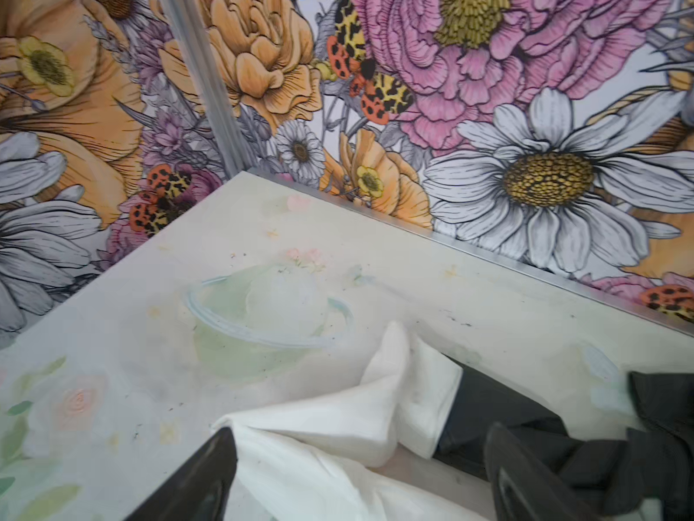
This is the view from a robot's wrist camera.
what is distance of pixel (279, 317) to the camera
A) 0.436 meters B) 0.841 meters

A)

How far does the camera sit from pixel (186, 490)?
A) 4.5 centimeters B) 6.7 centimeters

B)

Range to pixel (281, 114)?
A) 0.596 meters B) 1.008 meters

A)

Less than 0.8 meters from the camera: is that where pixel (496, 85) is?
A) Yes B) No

A)

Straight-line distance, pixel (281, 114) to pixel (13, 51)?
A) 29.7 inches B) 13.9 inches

B)

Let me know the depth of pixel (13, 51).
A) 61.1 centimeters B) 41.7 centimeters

B)

